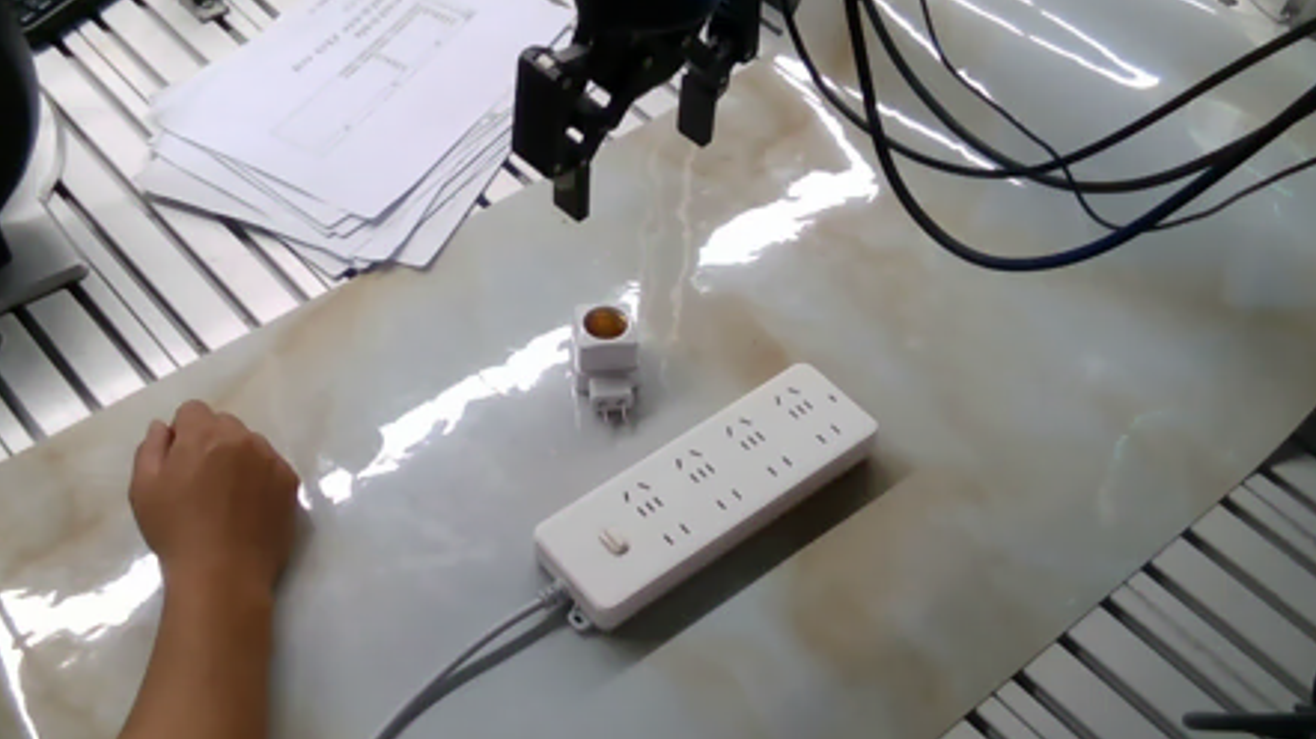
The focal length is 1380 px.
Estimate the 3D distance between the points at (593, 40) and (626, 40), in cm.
1.8
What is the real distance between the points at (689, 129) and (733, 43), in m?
0.055
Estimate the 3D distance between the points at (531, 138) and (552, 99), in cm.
3.5
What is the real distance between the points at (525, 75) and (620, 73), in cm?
4.8
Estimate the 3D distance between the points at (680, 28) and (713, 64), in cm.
4.0
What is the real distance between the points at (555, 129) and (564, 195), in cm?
5.3
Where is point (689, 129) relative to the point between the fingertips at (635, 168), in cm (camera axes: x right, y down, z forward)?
3.0, -2.5, 1.6
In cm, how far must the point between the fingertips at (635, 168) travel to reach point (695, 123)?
4.3
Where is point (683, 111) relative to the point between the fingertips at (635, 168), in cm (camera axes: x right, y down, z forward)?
2.7, -3.4, 1.2
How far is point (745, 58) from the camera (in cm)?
73.2
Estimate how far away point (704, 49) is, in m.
0.694
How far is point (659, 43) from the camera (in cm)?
67.6
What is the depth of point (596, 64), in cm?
65.6
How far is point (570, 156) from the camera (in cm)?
68.5
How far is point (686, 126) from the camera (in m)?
0.765
